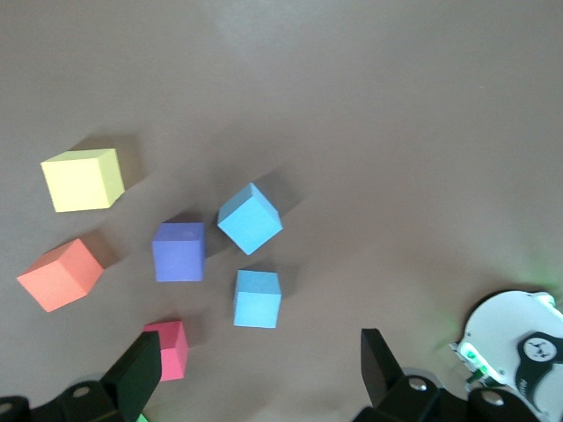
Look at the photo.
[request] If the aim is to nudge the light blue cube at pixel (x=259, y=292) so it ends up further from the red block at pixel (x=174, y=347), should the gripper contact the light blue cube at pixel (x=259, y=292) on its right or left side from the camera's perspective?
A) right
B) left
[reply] B) left
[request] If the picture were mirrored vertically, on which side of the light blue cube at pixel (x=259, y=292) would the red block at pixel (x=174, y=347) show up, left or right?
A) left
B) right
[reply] A) left
